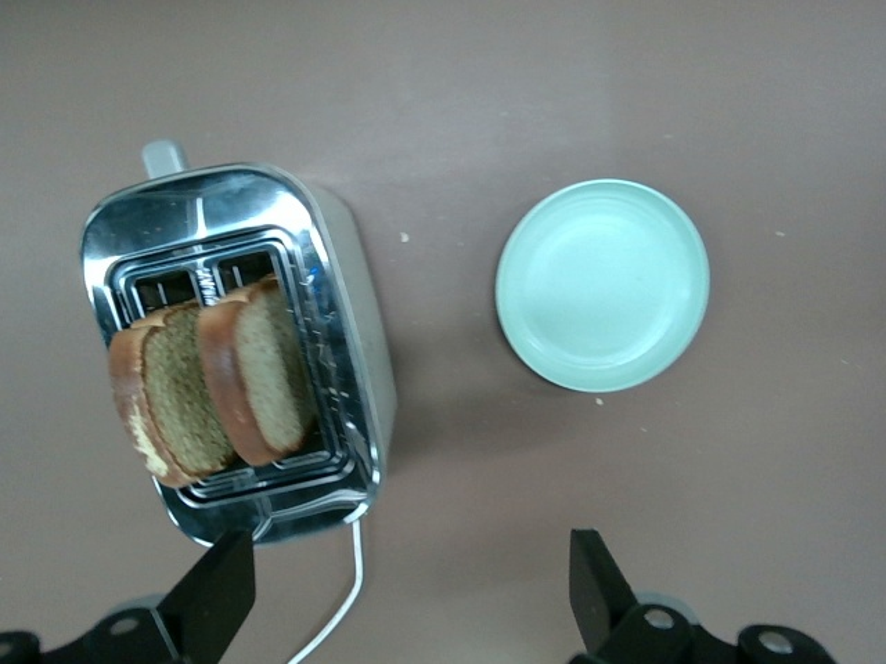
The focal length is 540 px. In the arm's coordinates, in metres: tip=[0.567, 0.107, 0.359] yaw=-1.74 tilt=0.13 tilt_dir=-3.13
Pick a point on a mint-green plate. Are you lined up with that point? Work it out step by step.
Mint-green plate: at (604, 280)
Going straight down, the gripper lands at: (428, 323)
Gap right in the picture ≈ 0.170 m
Gap up in the picture ≈ 0.039 m
Picture right, in the arm's axes = (cos(yaw), sin(yaw)) = (cos(-1.74), sin(-1.74)) = (-0.168, -0.986)
Picture up, in the arm's axes = (-sin(yaw), cos(yaw)) = (0.986, -0.168)
Move = gap right × picture right + gap up × picture up = 0.170 × (-0.168, -0.986) + 0.039 × (0.986, -0.168) = (0.010, -0.174) m
Goal = tip + move = (0.567, 0.107) + (0.010, -0.174) = (0.577, -0.067) m
Length of the move = √(0.010² + (-0.174)²) = 0.174 m
Lined up (within 0.02 m)? 0.174 ≥ 0.02, so no
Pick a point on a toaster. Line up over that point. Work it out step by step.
Toaster: at (191, 234)
Going straight down, the gripper lands at: (428, 323)
Gap right in the picture ≈ -0.136 m
Gap up in the picture ≈ 0.091 m
Picture right, in the arm's axes = (cos(yaw), sin(yaw)) = (cos(-1.74), sin(-1.74)) = (-0.168, -0.986)
Picture up, in the arm's axes = (-sin(yaw), cos(yaw)) = (0.986, -0.168)
Move = gap right × picture right + gap up × picture up = -0.136 × (-0.168, -0.986) + 0.091 × (0.986, -0.168) = (0.113, 0.119) m
Goal = tip + move = (0.567, 0.107) + (0.113, 0.119) = (0.680, 0.226) m
Length of the move = √(0.113² + 0.119²) = 0.164 m
Lined up before the move (within 0.02 m)? 0.164 ≥ 0.02, so no
